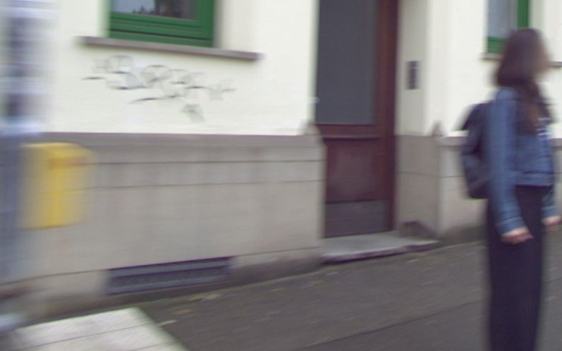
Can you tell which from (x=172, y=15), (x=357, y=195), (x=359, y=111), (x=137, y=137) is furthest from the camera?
(x=359, y=111)

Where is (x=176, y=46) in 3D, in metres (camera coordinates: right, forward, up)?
(-0.64, 4.44, 0.79)

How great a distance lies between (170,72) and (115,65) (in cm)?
35

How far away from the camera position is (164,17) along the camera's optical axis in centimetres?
478

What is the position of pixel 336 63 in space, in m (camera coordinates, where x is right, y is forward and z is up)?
(0.59, 7.33, 1.14)

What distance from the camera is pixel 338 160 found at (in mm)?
5838

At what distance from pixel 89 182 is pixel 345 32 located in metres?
3.71

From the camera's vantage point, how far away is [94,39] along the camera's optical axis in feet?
13.7

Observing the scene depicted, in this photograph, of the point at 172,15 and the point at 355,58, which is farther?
the point at 355,58

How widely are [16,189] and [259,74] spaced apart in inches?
66.2

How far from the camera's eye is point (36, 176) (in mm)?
4089

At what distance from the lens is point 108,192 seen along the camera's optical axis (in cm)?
429

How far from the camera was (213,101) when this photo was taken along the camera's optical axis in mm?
4693

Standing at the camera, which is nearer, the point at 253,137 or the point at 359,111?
the point at 253,137

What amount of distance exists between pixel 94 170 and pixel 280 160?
125cm

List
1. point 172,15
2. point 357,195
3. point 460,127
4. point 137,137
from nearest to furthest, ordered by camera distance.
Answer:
point 460,127 → point 137,137 → point 172,15 → point 357,195

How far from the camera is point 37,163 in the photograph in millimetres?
4069

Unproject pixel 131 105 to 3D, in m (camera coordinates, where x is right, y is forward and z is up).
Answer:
(-0.90, 4.40, 0.42)

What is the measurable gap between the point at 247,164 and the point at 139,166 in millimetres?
732

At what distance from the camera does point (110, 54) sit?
14.1 feet

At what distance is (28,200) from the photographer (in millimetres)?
4045

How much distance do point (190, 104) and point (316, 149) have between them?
38.7 inches

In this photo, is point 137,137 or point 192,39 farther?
point 192,39
